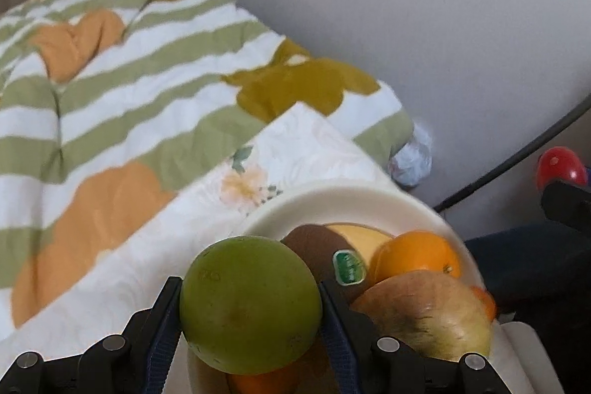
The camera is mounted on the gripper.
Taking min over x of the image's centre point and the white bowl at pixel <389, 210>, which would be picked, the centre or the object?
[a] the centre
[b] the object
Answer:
[a]
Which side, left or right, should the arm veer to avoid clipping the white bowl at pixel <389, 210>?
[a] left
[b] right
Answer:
[a]
